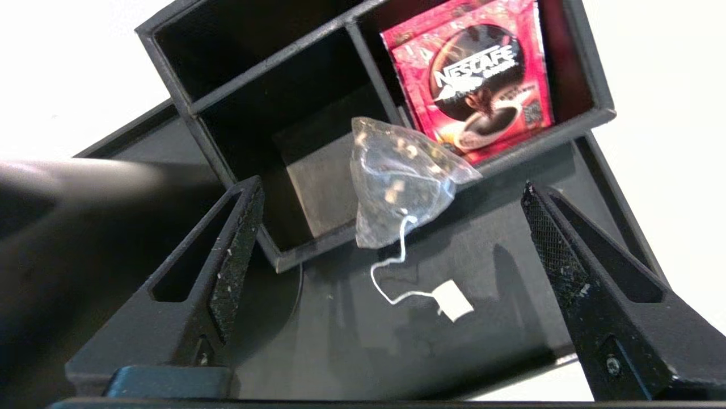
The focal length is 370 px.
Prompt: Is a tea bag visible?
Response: yes

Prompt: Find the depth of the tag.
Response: about 22.6 centimeters

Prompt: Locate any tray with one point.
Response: (341, 340)

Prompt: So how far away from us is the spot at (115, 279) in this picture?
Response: about 12.3 centimeters

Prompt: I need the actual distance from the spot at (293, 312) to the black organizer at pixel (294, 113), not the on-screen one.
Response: about 12.8 centimeters

